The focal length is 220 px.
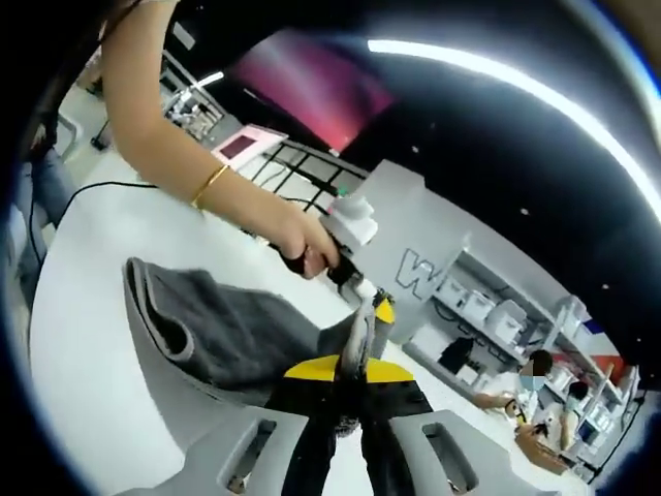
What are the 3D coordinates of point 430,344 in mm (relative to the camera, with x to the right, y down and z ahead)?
(937, 935, 2116)

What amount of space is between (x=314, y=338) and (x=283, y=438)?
34.0 cm

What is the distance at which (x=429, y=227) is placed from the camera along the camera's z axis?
2.849 metres

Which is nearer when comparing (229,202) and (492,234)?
(229,202)

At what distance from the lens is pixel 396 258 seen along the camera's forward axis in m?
2.866

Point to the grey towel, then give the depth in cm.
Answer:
[228, 331], 21.2 cm

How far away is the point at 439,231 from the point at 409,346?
5.337 ft

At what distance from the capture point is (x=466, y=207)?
9.100 feet

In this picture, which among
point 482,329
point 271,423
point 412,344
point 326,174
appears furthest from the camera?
point 326,174

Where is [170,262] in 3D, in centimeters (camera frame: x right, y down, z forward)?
(-26.5, 0.7, 25.9)

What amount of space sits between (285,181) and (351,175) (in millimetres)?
1463

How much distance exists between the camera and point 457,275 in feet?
8.133

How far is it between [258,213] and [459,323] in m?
2.787

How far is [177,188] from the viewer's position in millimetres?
174

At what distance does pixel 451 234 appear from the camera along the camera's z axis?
2.740m

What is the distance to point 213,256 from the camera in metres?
0.415

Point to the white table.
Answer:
(84,341)

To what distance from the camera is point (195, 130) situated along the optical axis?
10.453 feet

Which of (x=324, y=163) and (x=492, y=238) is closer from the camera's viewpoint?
(x=492, y=238)
